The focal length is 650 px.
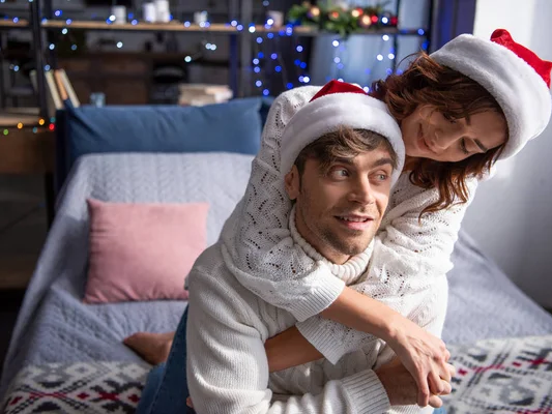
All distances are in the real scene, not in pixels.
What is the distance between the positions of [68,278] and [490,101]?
5.14 feet

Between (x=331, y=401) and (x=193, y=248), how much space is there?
114cm

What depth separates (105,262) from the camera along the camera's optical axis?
2.07 metres

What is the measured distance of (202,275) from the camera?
1.09 metres

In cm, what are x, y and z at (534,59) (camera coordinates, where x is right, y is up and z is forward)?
(41, 23, 104)

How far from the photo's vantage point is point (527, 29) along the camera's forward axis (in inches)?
104

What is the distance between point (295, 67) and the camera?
4425mm

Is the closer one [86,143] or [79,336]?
[79,336]

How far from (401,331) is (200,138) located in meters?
1.73

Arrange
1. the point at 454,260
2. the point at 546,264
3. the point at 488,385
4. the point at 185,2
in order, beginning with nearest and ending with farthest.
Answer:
the point at 488,385, the point at 454,260, the point at 546,264, the point at 185,2

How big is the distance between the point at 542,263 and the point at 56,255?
80.5 inches

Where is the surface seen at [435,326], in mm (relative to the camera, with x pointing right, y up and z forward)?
(281, -211, 1154)

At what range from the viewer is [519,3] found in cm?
264

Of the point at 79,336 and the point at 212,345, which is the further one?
the point at 79,336

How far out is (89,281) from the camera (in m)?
2.06

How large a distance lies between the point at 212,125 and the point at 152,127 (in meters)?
0.24

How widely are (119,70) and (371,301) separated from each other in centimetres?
381

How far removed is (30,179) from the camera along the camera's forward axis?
448 centimetres

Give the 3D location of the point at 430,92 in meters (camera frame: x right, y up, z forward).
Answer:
(0.24, 0.18, 1.01)

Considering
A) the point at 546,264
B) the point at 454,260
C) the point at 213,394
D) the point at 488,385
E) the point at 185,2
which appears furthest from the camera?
the point at 185,2

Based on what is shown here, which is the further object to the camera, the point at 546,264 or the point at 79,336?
the point at 546,264

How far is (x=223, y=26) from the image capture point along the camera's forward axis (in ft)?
10.0

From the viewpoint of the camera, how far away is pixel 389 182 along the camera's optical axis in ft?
3.37
